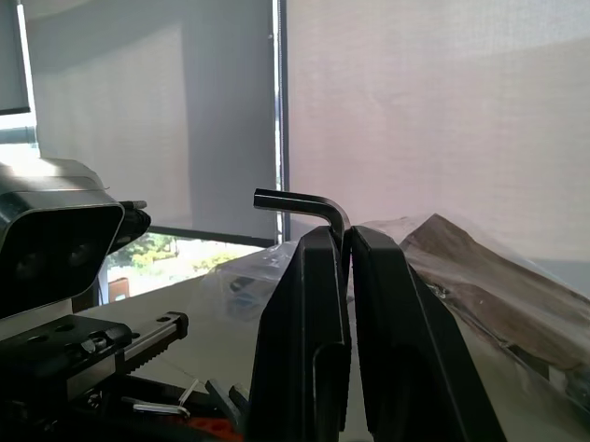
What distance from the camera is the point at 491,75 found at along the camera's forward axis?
690 millimetres

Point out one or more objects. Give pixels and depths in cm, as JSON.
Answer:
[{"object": "loose hex key", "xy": [297, 200], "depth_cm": 10.7}]

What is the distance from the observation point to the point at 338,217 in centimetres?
10.2

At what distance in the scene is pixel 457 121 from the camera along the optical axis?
0.734 meters

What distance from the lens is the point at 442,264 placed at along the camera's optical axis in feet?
1.308

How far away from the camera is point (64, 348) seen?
4.79 inches

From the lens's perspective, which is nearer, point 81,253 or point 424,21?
point 81,253

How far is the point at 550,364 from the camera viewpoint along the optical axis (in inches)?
13.12

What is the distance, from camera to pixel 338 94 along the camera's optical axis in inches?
34.71

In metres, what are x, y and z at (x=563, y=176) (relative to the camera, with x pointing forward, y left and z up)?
(0.642, -0.468, 0.077)

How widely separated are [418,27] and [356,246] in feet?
2.671

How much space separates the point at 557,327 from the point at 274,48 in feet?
2.850

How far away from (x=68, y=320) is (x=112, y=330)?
0.059ft

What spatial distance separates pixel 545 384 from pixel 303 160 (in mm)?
723

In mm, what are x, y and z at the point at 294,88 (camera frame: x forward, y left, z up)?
(951, 1, 342)

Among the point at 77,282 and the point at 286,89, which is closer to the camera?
the point at 77,282

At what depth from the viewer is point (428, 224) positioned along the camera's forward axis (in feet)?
1.521

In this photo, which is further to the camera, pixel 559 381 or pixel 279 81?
pixel 279 81
